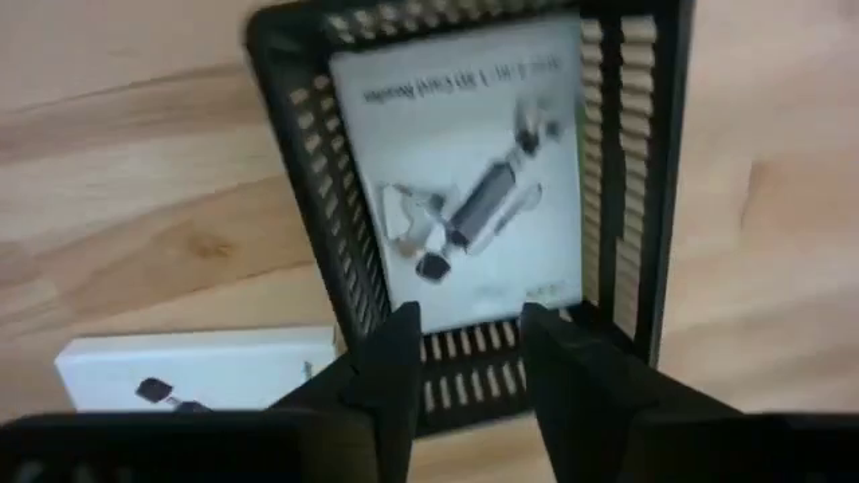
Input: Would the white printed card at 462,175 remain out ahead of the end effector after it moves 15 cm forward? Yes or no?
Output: No
